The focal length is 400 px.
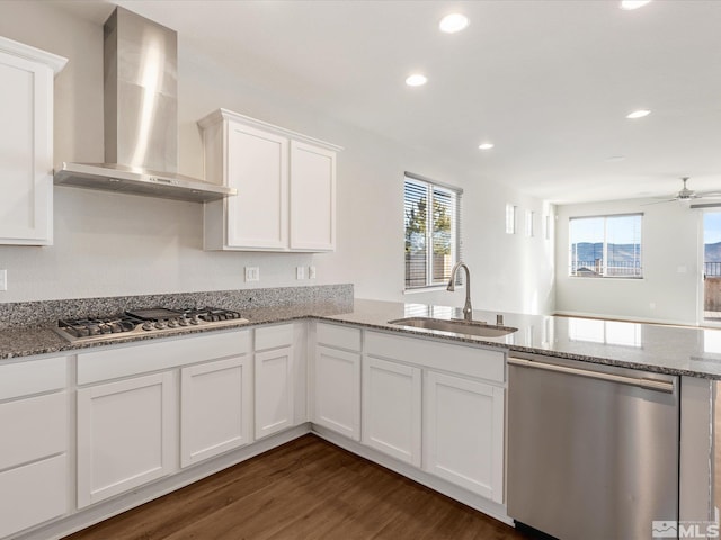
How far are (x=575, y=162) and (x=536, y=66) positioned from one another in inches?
123

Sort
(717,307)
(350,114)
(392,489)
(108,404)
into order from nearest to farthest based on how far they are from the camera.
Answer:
(108,404) < (392,489) < (350,114) < (717,307)

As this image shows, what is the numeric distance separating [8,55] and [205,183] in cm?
99

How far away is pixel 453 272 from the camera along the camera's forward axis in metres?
2.52

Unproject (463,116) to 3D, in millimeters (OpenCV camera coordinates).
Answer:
(974, -1453, 3754)

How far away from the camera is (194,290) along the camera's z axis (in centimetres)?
276

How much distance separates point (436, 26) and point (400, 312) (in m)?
1.84

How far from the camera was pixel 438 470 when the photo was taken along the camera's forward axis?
2.11 m

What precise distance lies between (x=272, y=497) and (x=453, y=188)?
451 centimetres

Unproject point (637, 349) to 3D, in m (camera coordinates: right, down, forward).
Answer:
(1.16, 0.33, 1.67)

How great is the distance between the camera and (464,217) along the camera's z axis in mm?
5758

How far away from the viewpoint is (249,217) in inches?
109

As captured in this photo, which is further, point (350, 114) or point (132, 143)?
point (350, 114)

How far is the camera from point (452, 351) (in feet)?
6.66

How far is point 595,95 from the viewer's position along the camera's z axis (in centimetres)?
325

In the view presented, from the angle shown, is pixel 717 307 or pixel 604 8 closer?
pixel 604 8

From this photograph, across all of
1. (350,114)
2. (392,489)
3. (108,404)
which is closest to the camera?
(108,404)

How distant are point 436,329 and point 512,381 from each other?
2.99 ft

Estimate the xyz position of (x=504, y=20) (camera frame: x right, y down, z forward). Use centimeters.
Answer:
(82, -142, 226)

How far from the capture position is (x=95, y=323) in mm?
1994

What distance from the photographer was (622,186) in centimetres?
705

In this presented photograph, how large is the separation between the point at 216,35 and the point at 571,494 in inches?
121

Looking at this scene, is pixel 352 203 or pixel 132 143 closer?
pixel 132 143
